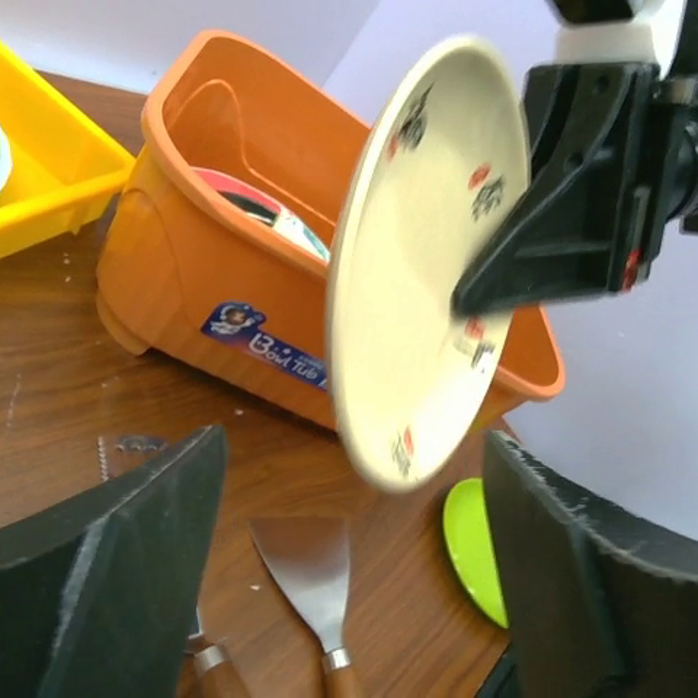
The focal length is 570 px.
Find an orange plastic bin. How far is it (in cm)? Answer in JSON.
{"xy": [185, 262], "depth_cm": 35.5}
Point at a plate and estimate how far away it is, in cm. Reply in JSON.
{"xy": [442, 166], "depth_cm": 20.3}
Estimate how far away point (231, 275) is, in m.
0.358
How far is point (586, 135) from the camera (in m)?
0.235
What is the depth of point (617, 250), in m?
0.255
